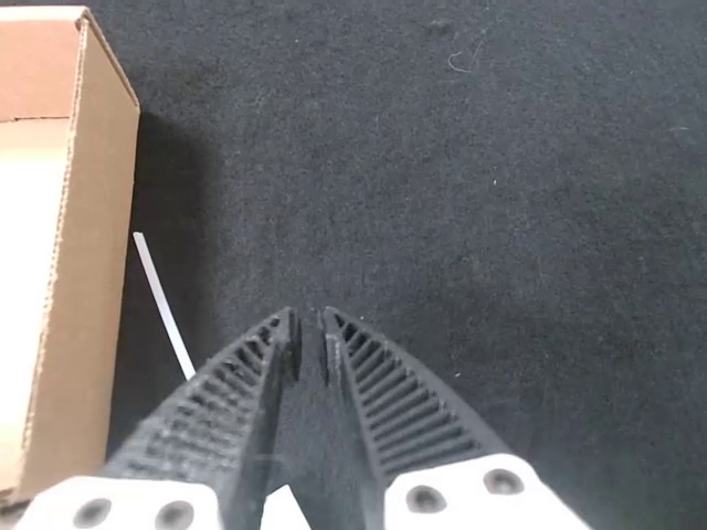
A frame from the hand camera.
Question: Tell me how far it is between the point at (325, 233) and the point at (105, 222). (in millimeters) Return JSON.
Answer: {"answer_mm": 78}

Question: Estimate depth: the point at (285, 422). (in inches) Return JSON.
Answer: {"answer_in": 6.7}

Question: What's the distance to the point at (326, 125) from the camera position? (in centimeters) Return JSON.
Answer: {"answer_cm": 21.4}

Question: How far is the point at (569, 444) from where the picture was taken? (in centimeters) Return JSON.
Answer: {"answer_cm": 16.9}

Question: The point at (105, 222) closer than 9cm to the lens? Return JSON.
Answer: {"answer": false}

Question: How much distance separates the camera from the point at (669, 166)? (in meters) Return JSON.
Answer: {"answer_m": 0.209}

